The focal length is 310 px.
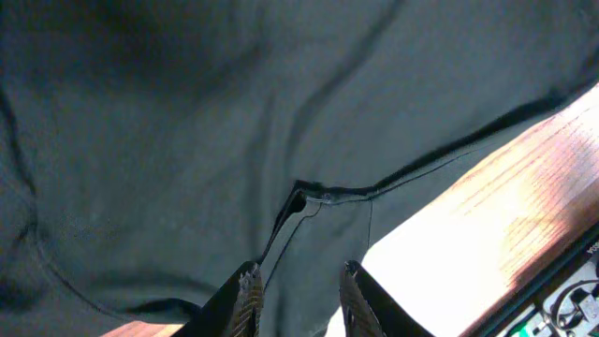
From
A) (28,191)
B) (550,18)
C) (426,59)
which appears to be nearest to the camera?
(28,191)

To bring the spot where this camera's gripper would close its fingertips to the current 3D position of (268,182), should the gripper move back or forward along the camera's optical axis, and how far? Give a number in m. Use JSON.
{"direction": "forward", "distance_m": 0.172}

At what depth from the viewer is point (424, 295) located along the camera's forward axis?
30.9 cm

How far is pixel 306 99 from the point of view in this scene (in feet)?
0.875

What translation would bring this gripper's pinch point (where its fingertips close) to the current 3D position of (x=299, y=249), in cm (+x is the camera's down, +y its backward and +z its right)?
(4.0, -18.3, 0.0)

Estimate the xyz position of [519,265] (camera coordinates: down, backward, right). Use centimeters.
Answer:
(10.5, -32.9, 23.9)

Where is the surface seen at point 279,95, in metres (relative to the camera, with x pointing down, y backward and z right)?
(-0.064, -0.262, -0.019)

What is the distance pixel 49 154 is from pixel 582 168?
51.6cm

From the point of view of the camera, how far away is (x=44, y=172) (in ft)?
0.763

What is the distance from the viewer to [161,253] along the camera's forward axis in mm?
255

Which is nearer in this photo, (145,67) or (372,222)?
(145,67)

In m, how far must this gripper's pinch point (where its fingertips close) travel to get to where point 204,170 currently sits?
0.182

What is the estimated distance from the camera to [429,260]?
30.6 cm

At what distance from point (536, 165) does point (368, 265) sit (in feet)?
0.696

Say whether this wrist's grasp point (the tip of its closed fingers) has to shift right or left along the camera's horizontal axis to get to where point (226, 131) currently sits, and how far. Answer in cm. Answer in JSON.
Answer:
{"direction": "left", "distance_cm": 6.3}

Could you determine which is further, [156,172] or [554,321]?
[554,321]

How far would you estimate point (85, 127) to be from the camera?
0.235m

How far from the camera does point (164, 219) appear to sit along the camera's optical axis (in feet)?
0.830

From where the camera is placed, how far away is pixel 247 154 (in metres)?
0.261

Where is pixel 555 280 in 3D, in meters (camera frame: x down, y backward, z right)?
(0.118, -0.320, 0.270)

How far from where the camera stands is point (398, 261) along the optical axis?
0.300 metres

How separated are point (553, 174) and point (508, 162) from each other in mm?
61

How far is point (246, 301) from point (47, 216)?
0.245 metres

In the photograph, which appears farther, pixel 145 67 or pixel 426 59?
pixel 426 59

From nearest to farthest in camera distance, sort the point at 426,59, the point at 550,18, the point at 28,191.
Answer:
1. the point at 28,191
2. the point at 426,59
3. the point at 550,18

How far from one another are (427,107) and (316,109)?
0.109 metres

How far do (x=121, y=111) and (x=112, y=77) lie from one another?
2.7cm
